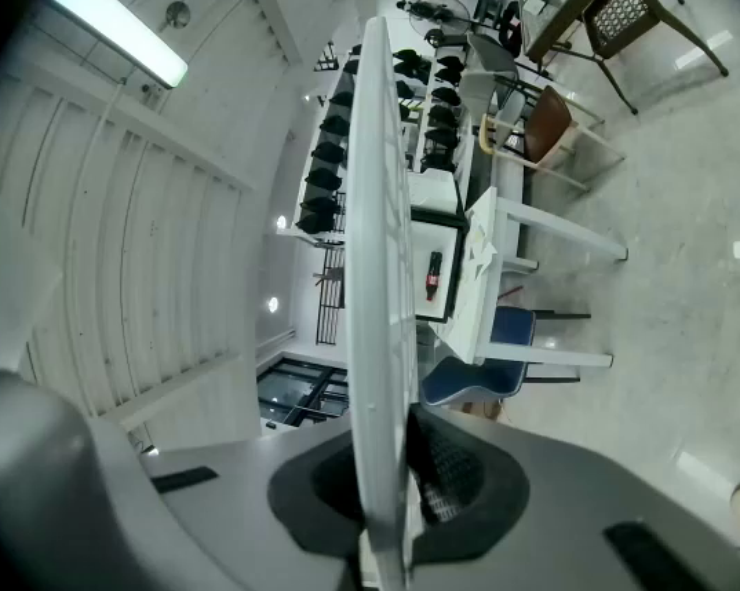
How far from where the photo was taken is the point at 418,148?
55.71 inches

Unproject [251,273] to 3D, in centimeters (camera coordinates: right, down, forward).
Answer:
(-137.1, -26.1, 230.4)

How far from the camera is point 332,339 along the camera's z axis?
6024 mm

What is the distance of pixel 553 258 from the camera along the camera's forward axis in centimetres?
106.8

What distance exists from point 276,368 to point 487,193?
6.243 metres

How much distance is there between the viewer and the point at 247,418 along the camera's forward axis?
227.2cm

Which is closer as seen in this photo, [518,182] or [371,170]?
[371,170]

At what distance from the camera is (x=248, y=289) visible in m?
2.297

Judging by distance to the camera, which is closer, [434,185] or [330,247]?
[434,185]

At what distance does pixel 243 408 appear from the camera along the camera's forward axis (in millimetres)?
2214

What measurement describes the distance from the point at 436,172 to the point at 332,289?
5130 millimetres

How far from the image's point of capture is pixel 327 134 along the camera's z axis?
1.415 m

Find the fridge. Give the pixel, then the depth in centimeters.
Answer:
(434, 270), 94.1 centimeters

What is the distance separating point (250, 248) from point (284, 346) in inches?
167.79

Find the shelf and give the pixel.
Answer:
[379,233]

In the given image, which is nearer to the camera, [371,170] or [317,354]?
[371,170]

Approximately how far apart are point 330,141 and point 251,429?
3.294 metres

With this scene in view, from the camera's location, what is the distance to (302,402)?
14.919ft

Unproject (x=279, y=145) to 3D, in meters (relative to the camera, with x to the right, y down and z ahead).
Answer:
(-1.160, -1.833, 2.225)
